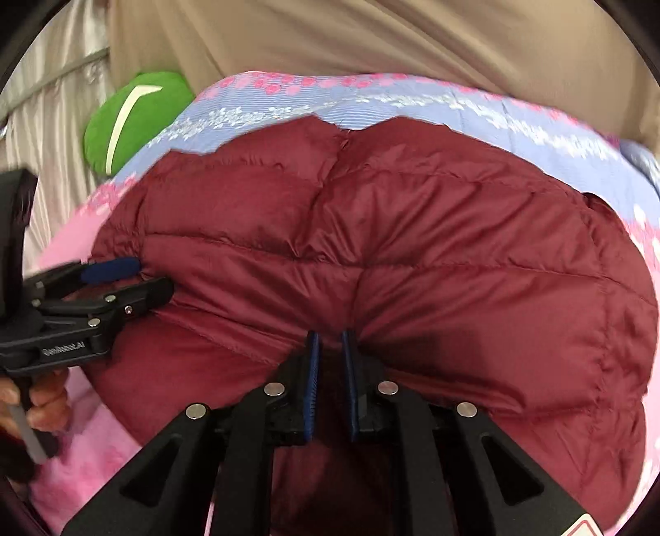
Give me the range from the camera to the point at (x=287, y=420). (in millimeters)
68 millimeters

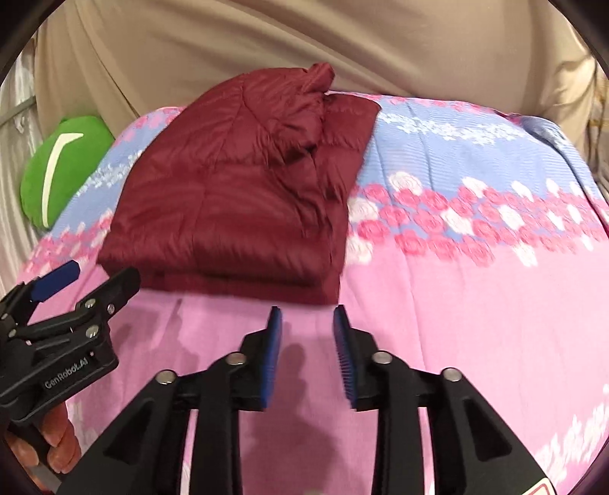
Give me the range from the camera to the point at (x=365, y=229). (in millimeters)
191 millimeters

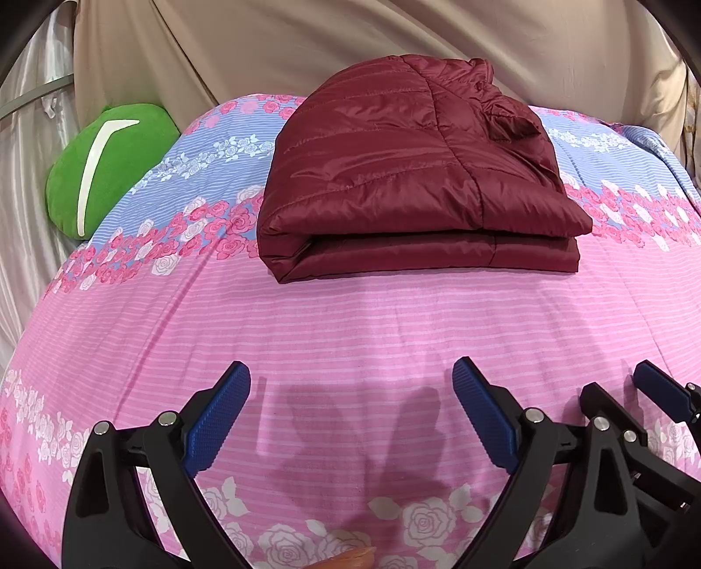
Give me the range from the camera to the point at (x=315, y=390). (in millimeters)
132 millimeters

